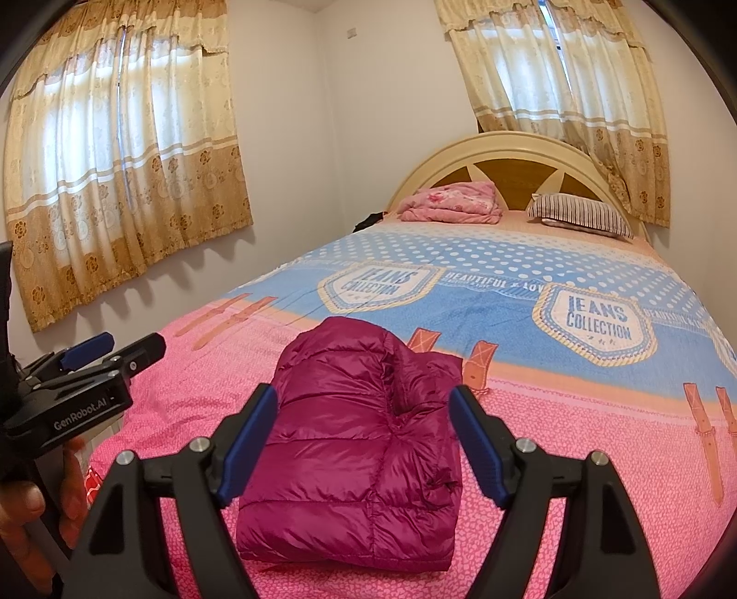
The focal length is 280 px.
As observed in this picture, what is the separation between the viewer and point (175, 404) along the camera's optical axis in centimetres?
40.4

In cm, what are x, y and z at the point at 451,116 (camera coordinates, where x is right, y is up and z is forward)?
(62.3, 136.4, 151.3)

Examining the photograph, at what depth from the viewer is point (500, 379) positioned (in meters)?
0.386

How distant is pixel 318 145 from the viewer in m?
1.972

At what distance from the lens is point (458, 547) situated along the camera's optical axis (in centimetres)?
18.6

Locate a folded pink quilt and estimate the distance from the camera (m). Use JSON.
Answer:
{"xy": [454, 203], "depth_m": 1.379}

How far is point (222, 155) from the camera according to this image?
133.9 cm

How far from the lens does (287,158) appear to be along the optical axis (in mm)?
1782

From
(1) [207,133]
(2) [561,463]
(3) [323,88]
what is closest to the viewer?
(2) [561,463]

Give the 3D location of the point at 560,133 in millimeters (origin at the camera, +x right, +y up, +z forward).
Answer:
(1236, 1121, 1135)

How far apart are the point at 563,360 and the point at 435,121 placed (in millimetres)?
1880

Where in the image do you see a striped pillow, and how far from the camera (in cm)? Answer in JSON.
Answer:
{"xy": [581, 214], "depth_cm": 107.5}

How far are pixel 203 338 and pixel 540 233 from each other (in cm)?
139.0

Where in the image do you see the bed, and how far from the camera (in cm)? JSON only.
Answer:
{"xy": [576, 415], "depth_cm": 28.6}

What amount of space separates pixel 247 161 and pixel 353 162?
925mm

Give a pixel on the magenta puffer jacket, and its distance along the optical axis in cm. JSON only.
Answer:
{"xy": [350, 443], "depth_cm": 23.4}

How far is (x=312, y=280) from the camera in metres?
0.834

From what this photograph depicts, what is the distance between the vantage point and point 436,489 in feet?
0.622

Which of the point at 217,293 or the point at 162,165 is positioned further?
the point at 217,293

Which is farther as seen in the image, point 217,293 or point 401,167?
point 401,167

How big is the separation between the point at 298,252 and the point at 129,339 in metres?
1.373

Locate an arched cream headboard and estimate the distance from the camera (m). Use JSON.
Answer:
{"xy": [516, 152], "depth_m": 1.362}
